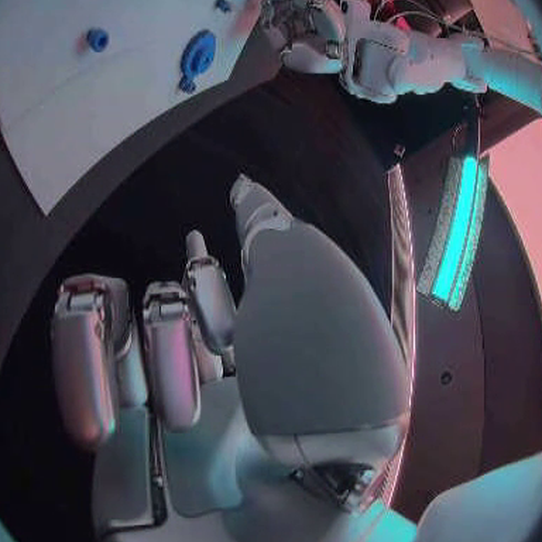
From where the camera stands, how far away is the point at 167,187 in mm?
325

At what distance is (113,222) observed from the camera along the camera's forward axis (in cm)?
24.5

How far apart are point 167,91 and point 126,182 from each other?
151mm

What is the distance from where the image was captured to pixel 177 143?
33.6 centimetres

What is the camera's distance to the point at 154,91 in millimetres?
170

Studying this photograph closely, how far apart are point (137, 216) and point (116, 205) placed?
43mm

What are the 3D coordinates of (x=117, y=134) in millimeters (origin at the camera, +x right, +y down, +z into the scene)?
(-187, -135, 162)

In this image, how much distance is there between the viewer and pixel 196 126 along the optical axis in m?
0.37

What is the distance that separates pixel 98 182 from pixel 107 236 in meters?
0.08

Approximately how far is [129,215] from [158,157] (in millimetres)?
113

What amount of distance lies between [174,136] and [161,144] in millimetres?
38

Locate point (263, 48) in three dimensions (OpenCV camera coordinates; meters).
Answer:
(-0.009, -0.452, 0.353)

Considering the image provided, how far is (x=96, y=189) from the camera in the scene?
195mm

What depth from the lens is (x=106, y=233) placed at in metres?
0.24

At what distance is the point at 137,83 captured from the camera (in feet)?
0.45

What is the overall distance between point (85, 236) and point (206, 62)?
0.938 feet

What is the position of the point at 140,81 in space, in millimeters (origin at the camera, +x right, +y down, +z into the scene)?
(-143, -171, 137)

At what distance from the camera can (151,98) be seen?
0.17 metres
